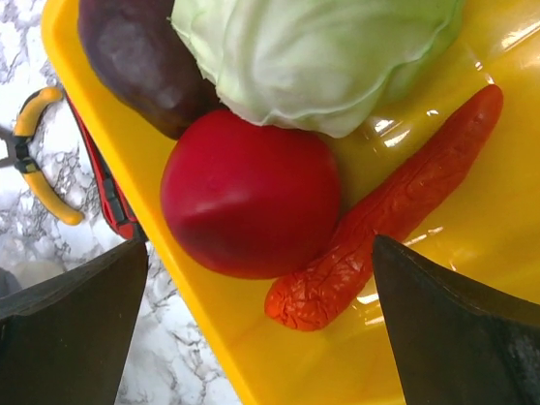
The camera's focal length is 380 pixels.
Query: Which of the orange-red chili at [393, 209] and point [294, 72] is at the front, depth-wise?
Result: Point [294, 72].
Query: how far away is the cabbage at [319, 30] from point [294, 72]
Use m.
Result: About 0.013 m.
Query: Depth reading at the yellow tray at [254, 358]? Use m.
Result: About 0.187 m.
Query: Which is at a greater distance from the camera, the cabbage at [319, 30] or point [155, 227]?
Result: Point [155, 227].
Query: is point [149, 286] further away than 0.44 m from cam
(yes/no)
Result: No.
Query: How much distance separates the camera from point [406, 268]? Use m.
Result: About 0.109 m.
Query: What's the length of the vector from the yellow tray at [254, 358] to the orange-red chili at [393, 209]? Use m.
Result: About 0.099 m.
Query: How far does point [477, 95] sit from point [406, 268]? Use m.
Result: About 0.077 m.
